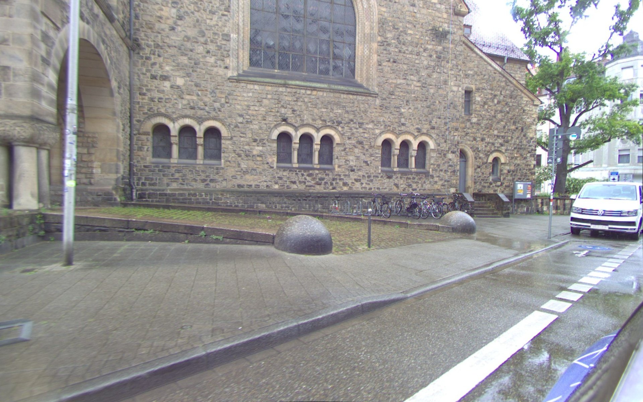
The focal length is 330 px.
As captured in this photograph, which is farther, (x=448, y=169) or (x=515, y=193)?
(x=515, y=193)

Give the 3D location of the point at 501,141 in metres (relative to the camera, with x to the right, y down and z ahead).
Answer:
(10.99, -3.21, 19.88)

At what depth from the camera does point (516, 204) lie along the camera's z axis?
65.8 ft

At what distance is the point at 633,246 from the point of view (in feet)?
31.1

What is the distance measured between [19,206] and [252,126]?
9284 millimetres

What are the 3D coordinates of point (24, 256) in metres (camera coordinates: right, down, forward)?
(-5.03, 0.98, 5.71)

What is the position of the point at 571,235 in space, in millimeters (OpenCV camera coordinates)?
(8749, 1250, 11427)

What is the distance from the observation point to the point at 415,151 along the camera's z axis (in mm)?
17291

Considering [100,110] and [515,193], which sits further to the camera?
[515,193]

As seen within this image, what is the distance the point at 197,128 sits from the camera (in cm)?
1429

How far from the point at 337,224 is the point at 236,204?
5.33 m

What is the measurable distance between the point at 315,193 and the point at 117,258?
10.5 meters

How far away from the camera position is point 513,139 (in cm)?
2022

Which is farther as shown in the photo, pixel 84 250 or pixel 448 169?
pixel 448 169

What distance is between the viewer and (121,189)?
12330 millimetres

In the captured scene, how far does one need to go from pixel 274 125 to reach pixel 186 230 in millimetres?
8732

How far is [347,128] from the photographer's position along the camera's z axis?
16.2 meters

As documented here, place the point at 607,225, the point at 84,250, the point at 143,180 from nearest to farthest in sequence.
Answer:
the point at 84,250, the point at 607,225, the point at 143,180

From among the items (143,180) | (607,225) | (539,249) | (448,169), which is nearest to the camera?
(539,249)

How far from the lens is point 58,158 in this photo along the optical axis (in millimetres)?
11554

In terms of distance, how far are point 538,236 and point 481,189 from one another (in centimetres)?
924

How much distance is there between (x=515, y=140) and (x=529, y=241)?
12.8 metres

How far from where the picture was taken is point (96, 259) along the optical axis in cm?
564
